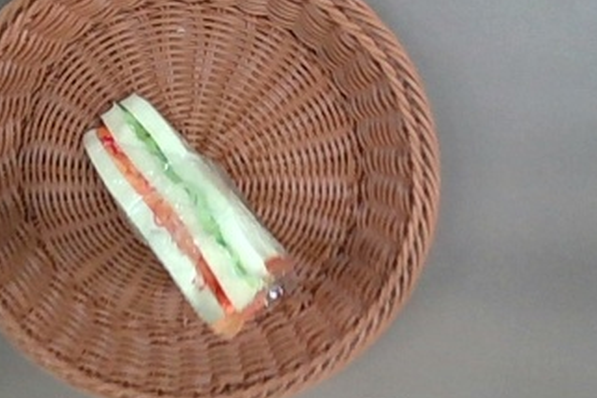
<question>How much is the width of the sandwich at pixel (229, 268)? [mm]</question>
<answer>Looks like 55 mm.</answer>
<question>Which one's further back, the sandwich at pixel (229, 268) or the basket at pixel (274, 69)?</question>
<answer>The basket, it's more distant.</answer>
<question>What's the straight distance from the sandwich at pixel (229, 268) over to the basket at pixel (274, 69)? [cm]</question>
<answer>roughly 13.7 cm</answer>
